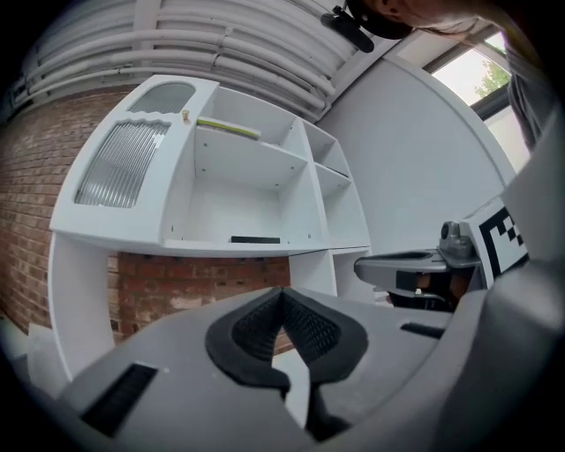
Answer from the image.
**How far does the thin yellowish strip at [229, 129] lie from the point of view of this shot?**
Somewhere near 31.4cm.

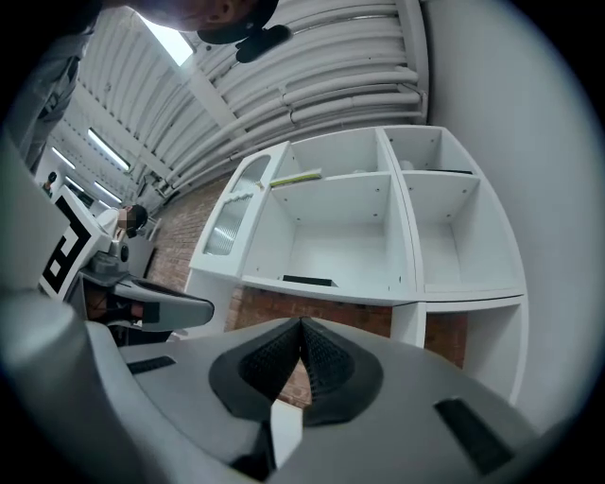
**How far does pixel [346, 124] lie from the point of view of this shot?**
Somewhere near 94.6cm.

